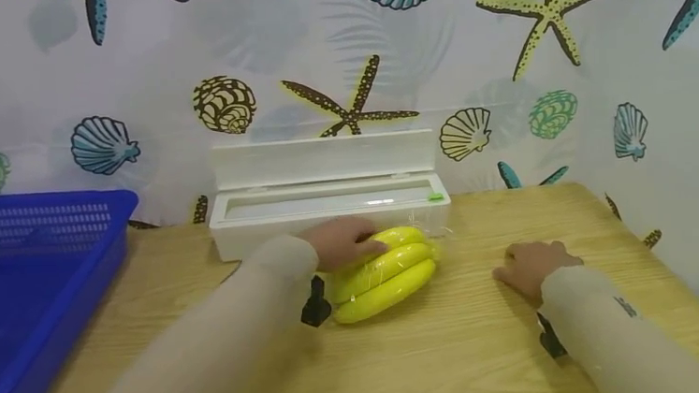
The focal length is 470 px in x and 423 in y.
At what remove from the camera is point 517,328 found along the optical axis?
1.883ft

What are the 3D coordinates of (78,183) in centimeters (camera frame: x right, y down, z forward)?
(-37.9, -2.4, 70.7)

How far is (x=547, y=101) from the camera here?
0.710m

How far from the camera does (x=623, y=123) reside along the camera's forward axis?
62.8 cm

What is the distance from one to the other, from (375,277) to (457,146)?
0.952 feet

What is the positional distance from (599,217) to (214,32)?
65.9 centimetres

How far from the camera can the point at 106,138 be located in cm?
65.6

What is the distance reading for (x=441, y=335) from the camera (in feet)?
1.907

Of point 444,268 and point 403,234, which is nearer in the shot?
point 403,234

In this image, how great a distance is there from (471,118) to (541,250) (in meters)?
0.246

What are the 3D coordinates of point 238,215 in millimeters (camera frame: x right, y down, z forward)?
(-156, 27, 699)

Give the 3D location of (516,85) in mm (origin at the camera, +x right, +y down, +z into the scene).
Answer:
(258, -189, 688)

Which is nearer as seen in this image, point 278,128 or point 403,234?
point 403,234

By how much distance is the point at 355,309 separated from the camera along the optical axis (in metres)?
0.598

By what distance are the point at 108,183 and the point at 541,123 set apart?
0.663m

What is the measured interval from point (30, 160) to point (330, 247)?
446 millimetres

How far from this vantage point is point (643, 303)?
1.954ft

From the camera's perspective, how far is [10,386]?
0.476 m

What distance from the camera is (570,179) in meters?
0.816

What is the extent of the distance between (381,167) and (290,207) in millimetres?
156
